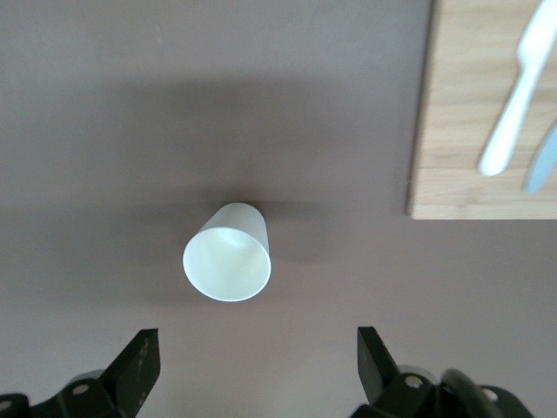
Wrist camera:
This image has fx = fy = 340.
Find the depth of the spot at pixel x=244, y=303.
40.4 cm.
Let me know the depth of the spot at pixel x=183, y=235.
37.0 cm.
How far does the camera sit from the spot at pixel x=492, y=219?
35.2 cm.
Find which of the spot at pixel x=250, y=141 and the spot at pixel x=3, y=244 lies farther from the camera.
The spot at pixel x=3, y=244.
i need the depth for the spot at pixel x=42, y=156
33.9 cm.
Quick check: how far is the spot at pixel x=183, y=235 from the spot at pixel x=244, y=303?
11.1 cm.
